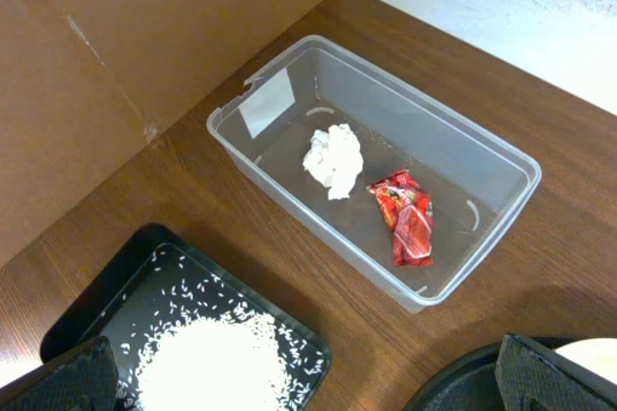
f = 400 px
| the white tissue depth | 473 mm |
| the white sticker tip-to-tip length | 78 mm |
